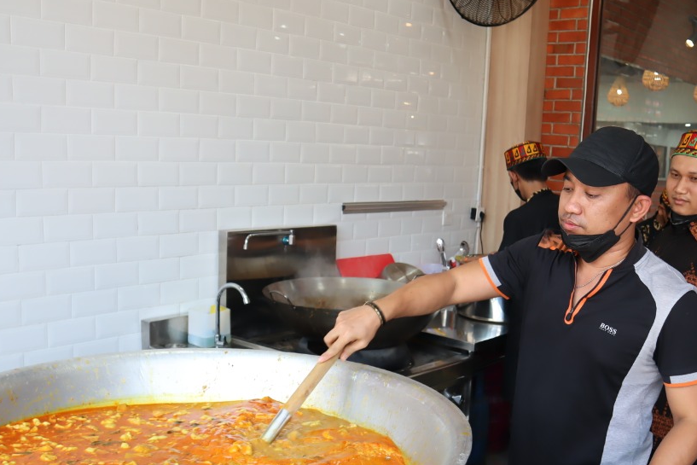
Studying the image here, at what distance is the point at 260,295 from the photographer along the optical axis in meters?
3.94

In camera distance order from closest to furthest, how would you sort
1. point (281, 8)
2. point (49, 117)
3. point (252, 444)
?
point (252, 444) < point (49, 117) < point (281, 8)

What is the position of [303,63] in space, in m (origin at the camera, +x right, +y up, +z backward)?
(-0.24, 0.89, -4.11)

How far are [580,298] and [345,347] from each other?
0.66m

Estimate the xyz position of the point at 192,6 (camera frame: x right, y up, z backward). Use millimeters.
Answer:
(-713, 1030, -3558)

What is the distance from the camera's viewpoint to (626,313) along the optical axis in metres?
1.91

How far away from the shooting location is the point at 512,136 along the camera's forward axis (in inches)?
213

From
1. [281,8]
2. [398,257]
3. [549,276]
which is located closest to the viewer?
[549,276]

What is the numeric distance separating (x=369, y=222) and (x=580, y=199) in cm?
272

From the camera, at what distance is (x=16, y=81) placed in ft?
9.78

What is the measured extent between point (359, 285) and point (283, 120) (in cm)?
96

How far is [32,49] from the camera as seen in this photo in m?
3.02

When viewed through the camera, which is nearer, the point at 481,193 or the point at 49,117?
the point at 49,117

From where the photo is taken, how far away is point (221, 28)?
3.68 m

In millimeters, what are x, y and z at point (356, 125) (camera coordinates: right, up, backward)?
(45, 613, -4445)

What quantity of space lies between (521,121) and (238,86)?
237 centimetres

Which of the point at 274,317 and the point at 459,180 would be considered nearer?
the point at 274,317

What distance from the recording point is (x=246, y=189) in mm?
3875

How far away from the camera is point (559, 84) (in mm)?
5578

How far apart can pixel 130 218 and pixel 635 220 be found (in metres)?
2.23

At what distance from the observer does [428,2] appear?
4862 millimetres

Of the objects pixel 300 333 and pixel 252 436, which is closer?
pixel 252 436

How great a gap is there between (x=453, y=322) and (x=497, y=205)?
1.49 metres
